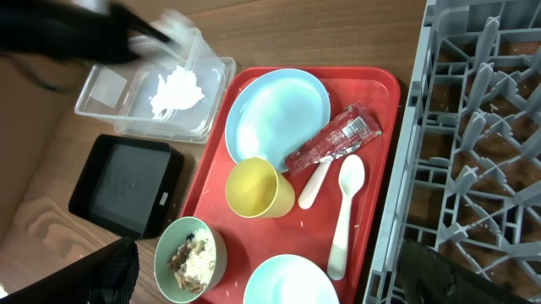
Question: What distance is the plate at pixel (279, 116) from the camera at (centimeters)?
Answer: Around 45.2 centimeters

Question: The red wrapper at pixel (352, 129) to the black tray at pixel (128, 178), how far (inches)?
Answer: Around 18.6 inches

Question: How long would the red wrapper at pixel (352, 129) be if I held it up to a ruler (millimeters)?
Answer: Around 133 millimeters

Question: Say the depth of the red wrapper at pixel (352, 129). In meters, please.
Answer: Around 0.366 meters

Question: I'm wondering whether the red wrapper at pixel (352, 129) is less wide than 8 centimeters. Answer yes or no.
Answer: Yes

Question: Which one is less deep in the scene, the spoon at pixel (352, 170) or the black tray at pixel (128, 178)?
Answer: The spoon

